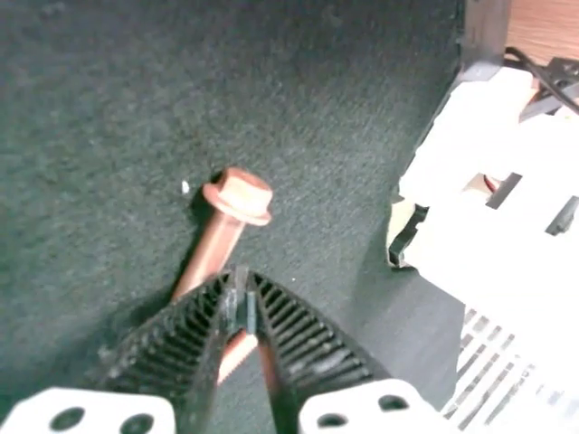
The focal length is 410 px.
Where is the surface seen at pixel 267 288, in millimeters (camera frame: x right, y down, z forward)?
(-7, 22, 119)

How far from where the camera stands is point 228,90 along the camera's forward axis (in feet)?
0.423

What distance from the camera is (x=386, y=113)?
0.616ft

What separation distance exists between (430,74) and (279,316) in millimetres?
150

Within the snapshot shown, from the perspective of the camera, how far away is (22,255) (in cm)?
10.6

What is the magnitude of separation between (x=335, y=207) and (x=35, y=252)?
12.1cm

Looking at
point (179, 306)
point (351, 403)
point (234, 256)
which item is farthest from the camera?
point (234, 256)

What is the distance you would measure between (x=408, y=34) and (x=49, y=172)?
149 millimetres

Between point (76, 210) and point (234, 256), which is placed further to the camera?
point (234, 256)

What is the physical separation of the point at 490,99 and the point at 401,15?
0.282ft

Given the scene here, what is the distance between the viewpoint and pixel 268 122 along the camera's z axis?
0.474 feet

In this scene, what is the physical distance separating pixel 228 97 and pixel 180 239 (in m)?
0.050

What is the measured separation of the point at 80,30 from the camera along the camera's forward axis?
96mm

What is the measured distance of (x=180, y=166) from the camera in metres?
0.128

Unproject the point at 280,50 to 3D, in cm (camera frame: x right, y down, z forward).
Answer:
(-0.4, -5.5, 13.6)

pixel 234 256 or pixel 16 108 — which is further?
pixel 234 256

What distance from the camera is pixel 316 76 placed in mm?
151

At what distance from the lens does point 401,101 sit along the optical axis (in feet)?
0.629

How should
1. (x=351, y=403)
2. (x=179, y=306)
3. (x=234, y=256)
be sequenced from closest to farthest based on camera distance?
(x=351, y=403) → (x=179, y=306) → (x=234, y=256)

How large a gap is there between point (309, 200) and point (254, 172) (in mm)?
35

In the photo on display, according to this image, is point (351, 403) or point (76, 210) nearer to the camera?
point (351, 403)

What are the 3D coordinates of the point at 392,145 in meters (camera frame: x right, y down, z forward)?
(0.050, -0.034, 0.201)

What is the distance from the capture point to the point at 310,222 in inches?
7.18
